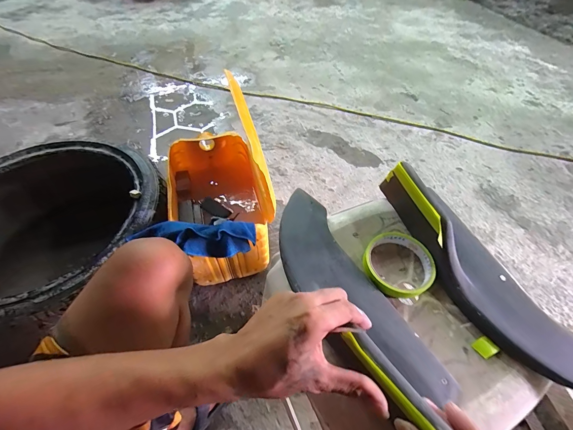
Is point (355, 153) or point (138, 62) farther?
point (138, 62)

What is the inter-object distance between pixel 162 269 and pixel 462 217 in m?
1.012

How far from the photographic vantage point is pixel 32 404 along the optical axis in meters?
0.244

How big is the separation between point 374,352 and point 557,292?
0.918 metres

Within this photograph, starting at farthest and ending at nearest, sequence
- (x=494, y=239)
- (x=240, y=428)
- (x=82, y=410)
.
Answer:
(x=494, y=239) > (x=240, y=428) > (x=82, y=410)

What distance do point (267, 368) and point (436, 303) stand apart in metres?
0.233

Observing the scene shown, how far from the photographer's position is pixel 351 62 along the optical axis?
1684 millimetres

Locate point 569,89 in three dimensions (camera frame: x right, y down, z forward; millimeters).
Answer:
(1566, -692, 1597)

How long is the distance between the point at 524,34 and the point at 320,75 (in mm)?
1657

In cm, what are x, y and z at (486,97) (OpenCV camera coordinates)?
(104.7, -61.3, 151.0)

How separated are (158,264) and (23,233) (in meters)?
0.941

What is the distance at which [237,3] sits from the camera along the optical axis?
2.347 metres

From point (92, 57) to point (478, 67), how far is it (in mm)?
2457

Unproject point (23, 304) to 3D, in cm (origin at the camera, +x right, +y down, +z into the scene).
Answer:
(-52.0, 17.8, 57.0)

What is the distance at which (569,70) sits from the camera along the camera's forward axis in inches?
68.33

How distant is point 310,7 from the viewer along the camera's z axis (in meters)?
2.235

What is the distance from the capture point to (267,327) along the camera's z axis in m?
0.261

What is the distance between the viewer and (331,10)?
2241mm

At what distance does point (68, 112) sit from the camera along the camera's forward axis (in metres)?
1.462

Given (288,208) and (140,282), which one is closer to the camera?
(140,282)

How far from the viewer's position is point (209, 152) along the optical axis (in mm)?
922

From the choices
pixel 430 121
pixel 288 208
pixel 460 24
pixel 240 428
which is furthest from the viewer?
pixel 460 24

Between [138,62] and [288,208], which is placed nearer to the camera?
[288,208]
